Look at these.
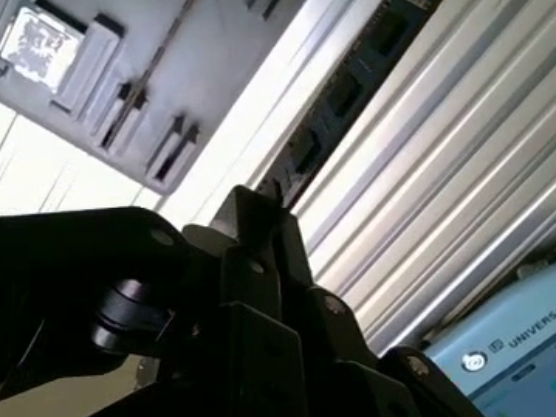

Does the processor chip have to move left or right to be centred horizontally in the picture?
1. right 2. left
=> 1
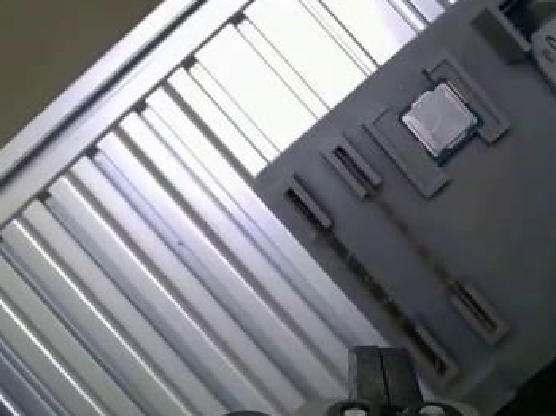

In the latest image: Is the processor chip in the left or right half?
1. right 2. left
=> 1
